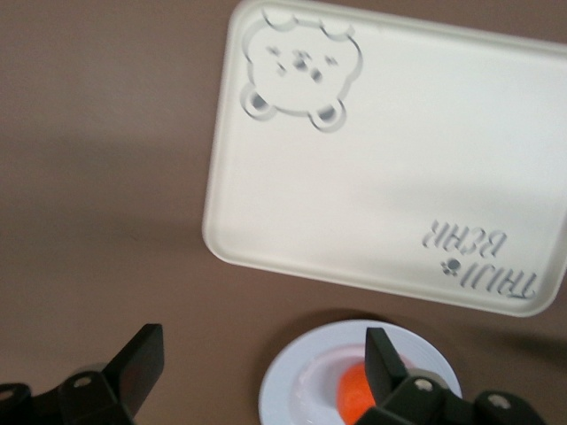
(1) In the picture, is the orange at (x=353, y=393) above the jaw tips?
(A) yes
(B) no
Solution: (B)
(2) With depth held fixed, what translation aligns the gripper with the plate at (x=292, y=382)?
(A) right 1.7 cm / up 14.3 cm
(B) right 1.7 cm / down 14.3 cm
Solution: (B)
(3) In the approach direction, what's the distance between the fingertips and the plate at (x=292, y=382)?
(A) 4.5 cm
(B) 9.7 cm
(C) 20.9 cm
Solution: (C)
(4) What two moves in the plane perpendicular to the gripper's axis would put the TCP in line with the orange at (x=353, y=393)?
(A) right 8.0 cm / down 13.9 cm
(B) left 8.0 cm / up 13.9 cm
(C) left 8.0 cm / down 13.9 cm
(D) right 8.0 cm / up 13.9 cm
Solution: (A)
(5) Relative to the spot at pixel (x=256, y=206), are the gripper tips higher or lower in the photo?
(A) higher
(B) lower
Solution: (B)
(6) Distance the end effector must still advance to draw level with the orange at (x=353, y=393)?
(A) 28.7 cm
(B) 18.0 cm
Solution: (B)
